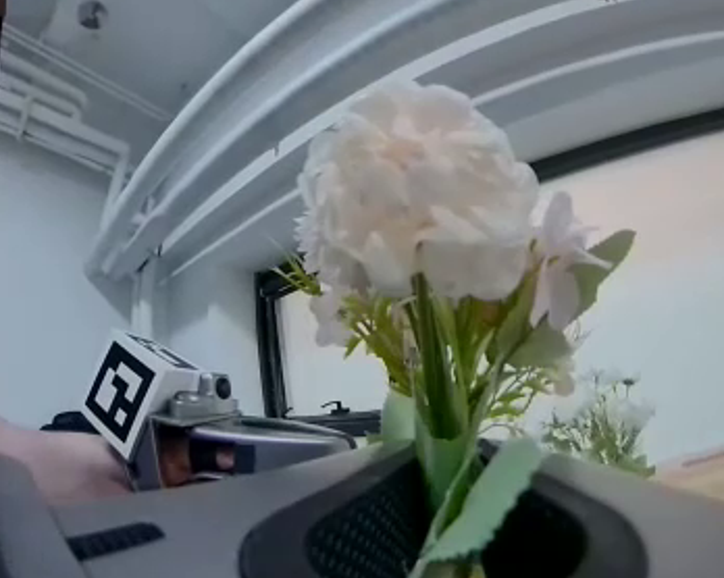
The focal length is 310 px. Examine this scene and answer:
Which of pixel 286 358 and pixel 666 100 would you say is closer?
pixel 666 100

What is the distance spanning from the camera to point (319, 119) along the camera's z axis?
1150 mm

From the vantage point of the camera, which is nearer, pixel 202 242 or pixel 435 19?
pixel 435 19

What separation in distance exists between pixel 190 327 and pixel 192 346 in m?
0.12

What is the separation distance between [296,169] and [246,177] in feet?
0.86

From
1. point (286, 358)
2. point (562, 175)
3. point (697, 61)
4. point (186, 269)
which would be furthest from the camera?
point (186, 269)

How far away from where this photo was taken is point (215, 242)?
1861mm

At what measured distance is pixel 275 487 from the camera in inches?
3.15

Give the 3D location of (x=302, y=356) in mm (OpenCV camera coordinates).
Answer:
(-329, 365, 1736)

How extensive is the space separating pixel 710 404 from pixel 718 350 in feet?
0.62

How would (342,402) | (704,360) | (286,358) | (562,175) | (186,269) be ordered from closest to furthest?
(704,360)
(562,175)
(342,402)
(286,358)
(186,269)

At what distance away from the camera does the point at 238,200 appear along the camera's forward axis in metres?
1.58

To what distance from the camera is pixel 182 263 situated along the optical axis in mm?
2156

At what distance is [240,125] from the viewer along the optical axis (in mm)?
1133

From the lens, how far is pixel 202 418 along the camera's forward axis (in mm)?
216

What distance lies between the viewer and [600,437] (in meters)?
0.32

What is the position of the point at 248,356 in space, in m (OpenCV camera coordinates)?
(-0.649, 0.375, 1.794)

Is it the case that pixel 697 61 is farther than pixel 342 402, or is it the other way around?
pixel 342 402

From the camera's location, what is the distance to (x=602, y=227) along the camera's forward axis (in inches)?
35.26

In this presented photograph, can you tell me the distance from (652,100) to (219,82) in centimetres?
139.0

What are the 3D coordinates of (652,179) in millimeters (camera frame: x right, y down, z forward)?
(1015, -414, 787)

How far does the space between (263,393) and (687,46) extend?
2.40 metres

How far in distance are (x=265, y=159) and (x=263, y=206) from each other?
26.3cm
